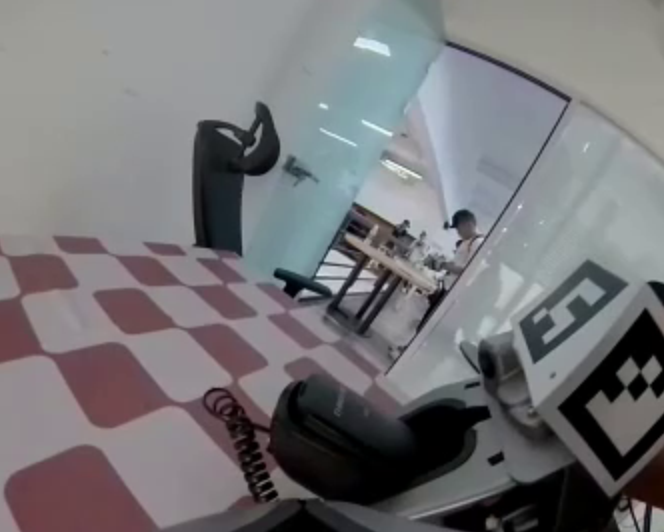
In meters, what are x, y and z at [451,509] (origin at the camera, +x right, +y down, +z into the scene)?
(0.057, 0.102, 0.101)

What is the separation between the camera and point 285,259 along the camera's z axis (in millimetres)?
1786

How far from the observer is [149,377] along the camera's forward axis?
8.14 inches

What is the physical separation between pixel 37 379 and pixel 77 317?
0.286 feet

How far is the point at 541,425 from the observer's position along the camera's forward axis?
108 millimetres

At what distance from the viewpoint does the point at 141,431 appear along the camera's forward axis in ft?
0.518

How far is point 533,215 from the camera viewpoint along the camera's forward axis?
1735mm

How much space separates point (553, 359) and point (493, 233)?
76.89 inches

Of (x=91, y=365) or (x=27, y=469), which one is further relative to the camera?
(x=91, y=365)

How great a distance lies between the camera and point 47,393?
0.139 m

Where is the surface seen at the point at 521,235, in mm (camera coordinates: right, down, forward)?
(1135, -233, 1756)

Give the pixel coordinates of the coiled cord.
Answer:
[247,437]

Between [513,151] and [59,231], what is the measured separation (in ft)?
8.511

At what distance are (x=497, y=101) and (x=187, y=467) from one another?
274.5 cm

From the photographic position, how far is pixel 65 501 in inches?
3.50

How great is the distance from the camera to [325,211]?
6.235 feet

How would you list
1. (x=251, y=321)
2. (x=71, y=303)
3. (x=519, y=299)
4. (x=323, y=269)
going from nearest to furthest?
(x=71, y=303) < (x=251, y=321) < (x=519, y=299) < (x=323, y=269)

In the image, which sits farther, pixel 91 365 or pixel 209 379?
pixel 209 379
